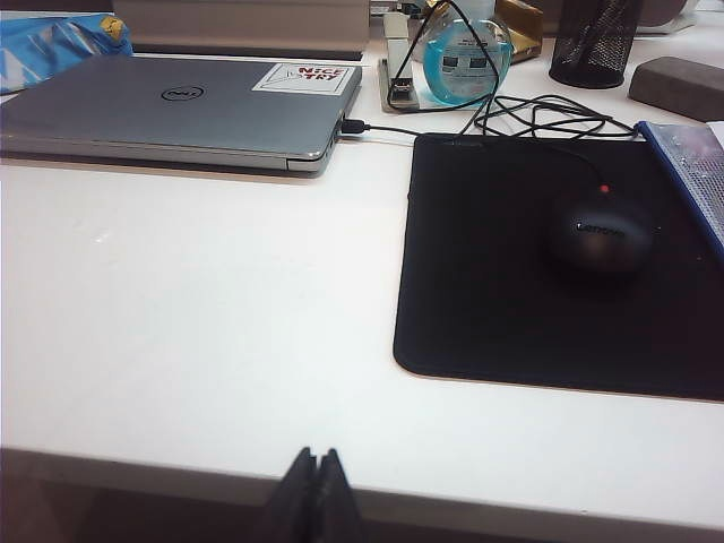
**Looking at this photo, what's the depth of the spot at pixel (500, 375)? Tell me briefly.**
Approximately 252 millimeters.

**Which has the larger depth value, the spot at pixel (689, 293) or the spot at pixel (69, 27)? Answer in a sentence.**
I'd go with the spot at pixel (69, 27).

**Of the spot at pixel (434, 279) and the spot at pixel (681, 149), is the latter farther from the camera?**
yes

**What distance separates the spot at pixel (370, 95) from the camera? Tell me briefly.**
About 560 millimeters from the camera.

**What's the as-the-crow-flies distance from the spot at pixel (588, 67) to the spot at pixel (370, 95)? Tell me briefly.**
Best guess: 249 millimeters.

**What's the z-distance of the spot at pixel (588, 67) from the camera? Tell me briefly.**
About 581 millimeters.

